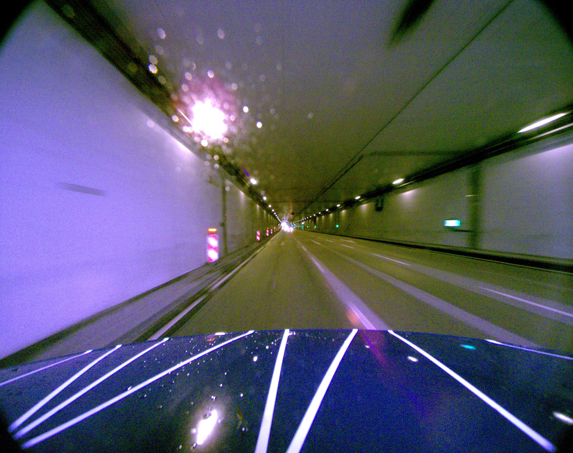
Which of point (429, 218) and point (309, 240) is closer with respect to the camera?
point (429, 218)

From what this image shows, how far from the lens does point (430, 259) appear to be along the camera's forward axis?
8169 mm

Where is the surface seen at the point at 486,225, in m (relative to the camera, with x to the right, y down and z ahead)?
(9.35, -0.15, 9.44)

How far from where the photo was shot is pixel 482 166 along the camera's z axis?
951 centimetres

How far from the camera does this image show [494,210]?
9.09m

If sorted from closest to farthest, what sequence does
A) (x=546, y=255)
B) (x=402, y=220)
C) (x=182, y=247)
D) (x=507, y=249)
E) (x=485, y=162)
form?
(x=182, y=247), (x=546, y=255), (x=507, y=249), (x=485, y=162), (x=402, y=220)

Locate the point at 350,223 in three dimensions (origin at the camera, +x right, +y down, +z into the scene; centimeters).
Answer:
(914, -78, 2932)

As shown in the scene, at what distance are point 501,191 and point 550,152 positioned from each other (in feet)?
6.51

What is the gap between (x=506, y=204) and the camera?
856 cm

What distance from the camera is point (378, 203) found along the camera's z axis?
19894 mm

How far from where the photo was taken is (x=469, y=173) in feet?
33.5

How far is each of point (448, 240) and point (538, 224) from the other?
14.0ft

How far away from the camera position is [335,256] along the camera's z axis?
10.4m

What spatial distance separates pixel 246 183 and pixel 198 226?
866 centimetres

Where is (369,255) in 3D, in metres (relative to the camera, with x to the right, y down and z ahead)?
(4.08, 1.33, 10.01)

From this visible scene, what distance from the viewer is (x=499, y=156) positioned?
8750mm

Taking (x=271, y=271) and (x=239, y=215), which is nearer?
(x=271, y=271)

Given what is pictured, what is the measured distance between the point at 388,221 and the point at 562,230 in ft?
38.3

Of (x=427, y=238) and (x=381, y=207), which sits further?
(x=381, y=207)

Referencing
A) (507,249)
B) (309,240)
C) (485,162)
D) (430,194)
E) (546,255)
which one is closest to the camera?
(546,255)

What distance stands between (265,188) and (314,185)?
4.30 m

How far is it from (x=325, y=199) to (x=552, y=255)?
806 inches

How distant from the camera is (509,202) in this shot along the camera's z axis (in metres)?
8.44
